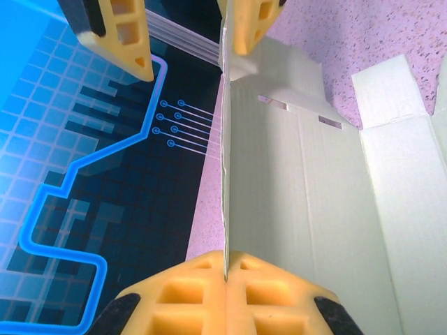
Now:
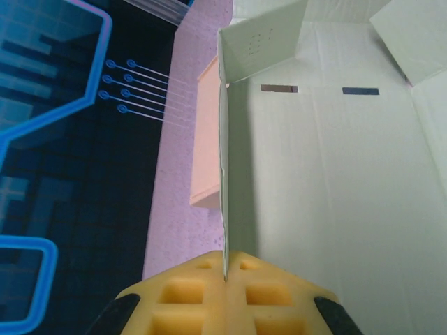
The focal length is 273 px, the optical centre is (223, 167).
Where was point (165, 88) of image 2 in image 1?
[210, 125]
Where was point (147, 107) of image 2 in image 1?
[192, 142]
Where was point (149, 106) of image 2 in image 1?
[194, 141]
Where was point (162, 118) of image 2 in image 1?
[205, 153]
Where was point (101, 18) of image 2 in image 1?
[159, 64]
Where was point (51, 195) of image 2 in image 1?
[106, 217]
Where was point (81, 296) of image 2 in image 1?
hidden
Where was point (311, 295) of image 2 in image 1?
on the gripper
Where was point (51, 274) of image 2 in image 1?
[101, 287]
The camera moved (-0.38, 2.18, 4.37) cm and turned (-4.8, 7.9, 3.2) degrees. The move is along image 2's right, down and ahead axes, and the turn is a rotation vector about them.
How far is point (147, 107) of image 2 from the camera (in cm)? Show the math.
Same point in image 1: (192, 142)
Lens distortion: small
Corrected for the turn = (192, 142) rotated by (4.8, -7.9, -3.2) degrees = (150, 121)
Parallax in y = 121 - 107 = 14 px
Pixels from centre = 121 - 167 = -46 px
Depth = (focal length * move down - pixels from centre * move ahead) / parallax = (273 * 2.18 - (-46) * 4.37) / 14 = (595.14 - (-201.02)) / 14 = 796.16 / 14 = 56.9 cm
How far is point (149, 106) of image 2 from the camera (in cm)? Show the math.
Same point in image 1: (194, 141)
Lens distortion: small
Corrected for the turn = (194, 141) rotated by (4.8, -7.9, -3.2) degrees = (152, 120)
Parallax in y = 120 - 106 = 14 px
Pixels from centre = 120 - 167 = -47 px
Depth = (focal length * move down - pixels from centre * move ahead) / parallax = (273 * 2.18 - (-47) * 4.37) / 14 = (595.14 - (-205.39)) / 14 = 800.53 / 14 = 57.2 cm
